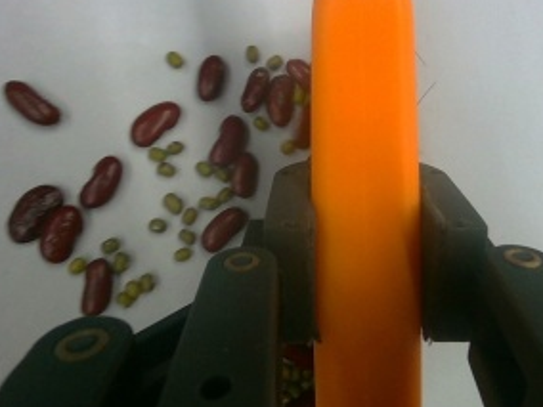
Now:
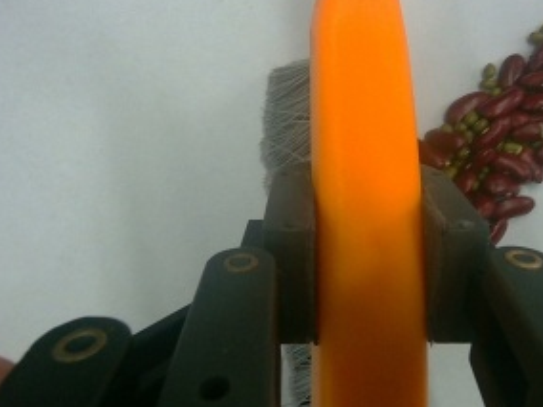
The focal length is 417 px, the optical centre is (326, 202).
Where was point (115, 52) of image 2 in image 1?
out of view
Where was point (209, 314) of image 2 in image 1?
on the gripper
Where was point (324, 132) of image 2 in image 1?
moved
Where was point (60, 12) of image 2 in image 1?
out of view
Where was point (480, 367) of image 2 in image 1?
on the gripper
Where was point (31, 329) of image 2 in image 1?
out of view
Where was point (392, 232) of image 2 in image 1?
moved
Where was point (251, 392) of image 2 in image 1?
on the gripper
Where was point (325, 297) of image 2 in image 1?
moved
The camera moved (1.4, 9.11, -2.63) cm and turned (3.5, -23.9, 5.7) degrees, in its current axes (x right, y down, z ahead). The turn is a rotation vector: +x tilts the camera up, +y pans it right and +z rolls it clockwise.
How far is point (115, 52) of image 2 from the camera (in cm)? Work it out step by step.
In image 1: out of view, so can't triangulate
Estimated depth: about 16.5 cm
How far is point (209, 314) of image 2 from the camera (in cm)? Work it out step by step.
In image 1: it moves with the camera, so can't triangulate
Estimated depth: about 6.0 cm
